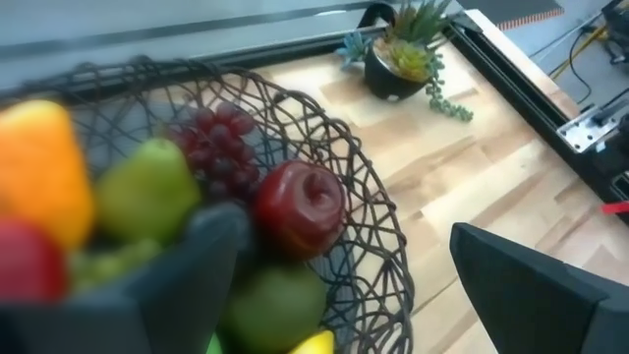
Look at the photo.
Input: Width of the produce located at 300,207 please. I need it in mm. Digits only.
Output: 70
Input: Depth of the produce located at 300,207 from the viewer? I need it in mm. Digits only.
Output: 224
